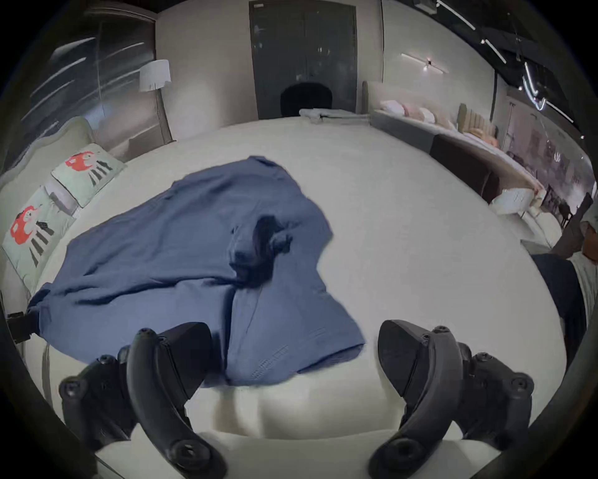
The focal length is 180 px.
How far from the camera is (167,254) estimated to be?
6.71 inches

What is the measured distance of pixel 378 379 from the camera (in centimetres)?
9.2

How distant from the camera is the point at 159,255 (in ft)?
0.557

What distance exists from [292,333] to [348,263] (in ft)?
0.276

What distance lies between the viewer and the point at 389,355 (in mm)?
76

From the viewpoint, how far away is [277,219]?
0.190 meters

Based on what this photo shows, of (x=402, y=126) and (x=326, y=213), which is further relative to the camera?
(x=402, y=126)

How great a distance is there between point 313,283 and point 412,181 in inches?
11.62

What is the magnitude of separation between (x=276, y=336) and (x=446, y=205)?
327 mm

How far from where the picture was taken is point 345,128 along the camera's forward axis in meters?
0.613

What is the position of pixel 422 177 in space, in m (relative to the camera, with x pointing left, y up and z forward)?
(-0.262, 0.134, 0.303)

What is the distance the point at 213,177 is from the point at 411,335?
12.06 inches

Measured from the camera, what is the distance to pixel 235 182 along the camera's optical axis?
9.90 inches

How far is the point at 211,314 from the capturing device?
124mm

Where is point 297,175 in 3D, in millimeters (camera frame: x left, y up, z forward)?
(3, 115, 297)

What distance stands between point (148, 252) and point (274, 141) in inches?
17.48

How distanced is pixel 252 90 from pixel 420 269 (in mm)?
2710

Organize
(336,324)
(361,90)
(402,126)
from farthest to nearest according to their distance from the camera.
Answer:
(361,90), (402,126), (336,324)

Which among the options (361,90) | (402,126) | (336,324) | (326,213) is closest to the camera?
(336,324)

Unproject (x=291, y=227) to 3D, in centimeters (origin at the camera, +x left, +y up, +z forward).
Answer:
(0.8, 1.4, 19.1)

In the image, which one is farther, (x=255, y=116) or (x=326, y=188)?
(x=255, y=116)

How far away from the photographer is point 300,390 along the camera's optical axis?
0.300ft

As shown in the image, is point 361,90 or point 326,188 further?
point 361,90
